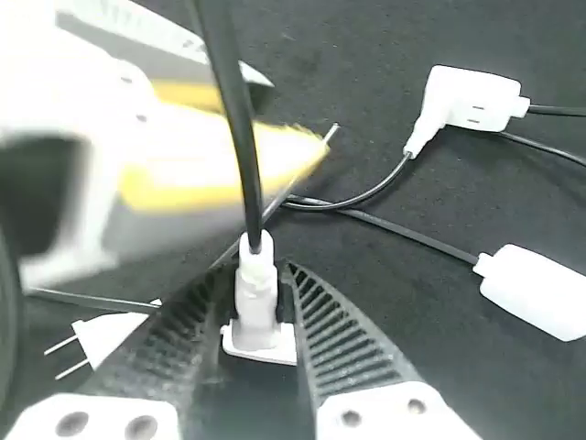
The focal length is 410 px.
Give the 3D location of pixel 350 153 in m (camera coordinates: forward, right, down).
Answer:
(0.248, 0.037, -0.036)

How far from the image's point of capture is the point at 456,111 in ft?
0.802

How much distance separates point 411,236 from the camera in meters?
0.228

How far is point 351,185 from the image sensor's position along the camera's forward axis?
23.9 cm

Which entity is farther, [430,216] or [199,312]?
[430,216]

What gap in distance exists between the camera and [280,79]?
0.875 feet

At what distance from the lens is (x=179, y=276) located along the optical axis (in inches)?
8.36

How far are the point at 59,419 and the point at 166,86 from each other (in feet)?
0.290

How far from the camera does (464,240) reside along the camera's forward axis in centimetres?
23.0

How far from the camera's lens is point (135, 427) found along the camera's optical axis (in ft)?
0.238

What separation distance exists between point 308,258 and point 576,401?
147 mm

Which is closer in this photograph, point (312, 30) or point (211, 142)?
point (211, 142)

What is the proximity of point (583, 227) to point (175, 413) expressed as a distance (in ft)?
0.825

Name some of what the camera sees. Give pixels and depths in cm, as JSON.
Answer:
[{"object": "white plug", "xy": [258, 324], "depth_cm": 12.6}]

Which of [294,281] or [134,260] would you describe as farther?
[134,260]

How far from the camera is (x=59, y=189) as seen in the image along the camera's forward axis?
0.089 meters

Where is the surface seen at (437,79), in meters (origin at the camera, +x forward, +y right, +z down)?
(0.241, 0.086, -0.077)

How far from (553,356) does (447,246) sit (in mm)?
73
